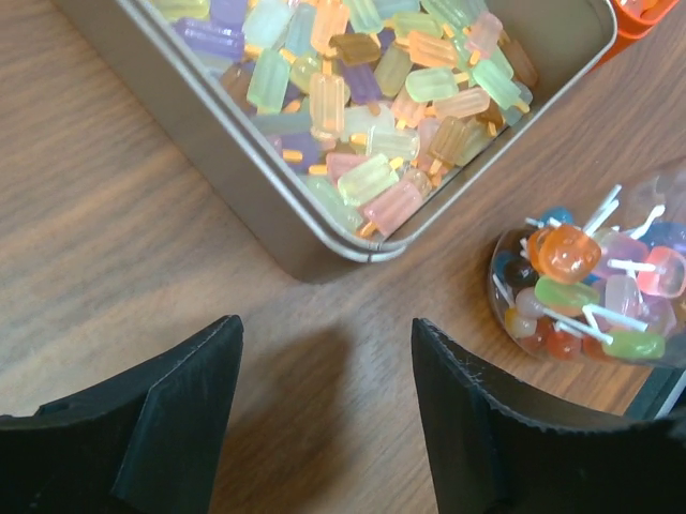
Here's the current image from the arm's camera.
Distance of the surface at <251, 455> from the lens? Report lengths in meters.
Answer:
about 0.152 m
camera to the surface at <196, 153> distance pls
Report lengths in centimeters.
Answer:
about 15.2 cm
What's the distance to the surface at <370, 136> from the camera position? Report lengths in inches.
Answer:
about 7.3 in
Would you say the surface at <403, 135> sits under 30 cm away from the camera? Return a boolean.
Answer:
true
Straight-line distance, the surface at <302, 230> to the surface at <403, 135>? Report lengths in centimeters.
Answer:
about 8.9 cm
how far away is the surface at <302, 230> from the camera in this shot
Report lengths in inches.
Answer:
about 5.0 in
